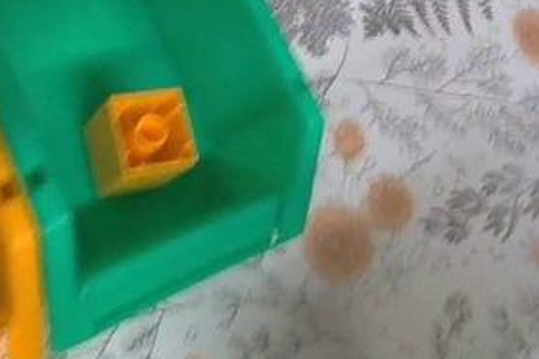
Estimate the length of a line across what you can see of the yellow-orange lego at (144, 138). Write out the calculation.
Real size ≈ 4.6 cm
Endpoints: (88, 151), (191, 128)
Size in pixels = √((191 - 88)² + (151 - 128)²) = 106 px
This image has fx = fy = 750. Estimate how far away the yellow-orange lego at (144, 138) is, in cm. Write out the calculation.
Distance = focal length × real size / size in pixels = 750 × 4.6 / 106 = 32.5 cm
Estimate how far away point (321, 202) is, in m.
0.375
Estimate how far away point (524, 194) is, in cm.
43.3
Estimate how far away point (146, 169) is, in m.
0.294
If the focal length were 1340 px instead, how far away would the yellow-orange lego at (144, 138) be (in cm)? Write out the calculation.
Distance = focal length × real size / size in pixels = 1340 × 4.6 / 106 = 58.2 cm
